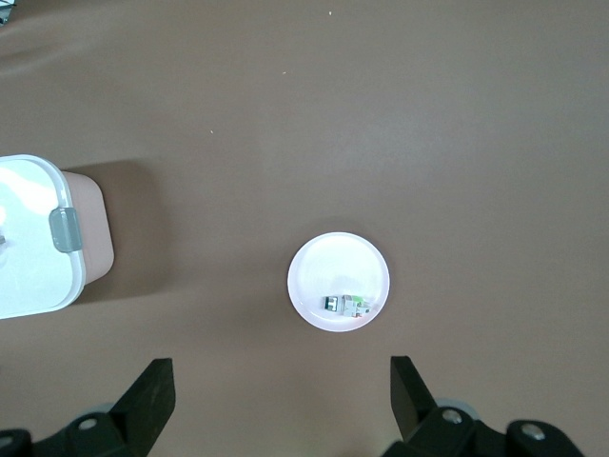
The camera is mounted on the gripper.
distance camera to the surface at 29,281 (m)	0.55
the surface at 227,249 distance from viewpoint (m)	0.69
distance from camera to the surface at 464,230 (m)	0.66
estimated 3D distance, the surface at 289,204 to the surface at 120,227 (m)	0.32
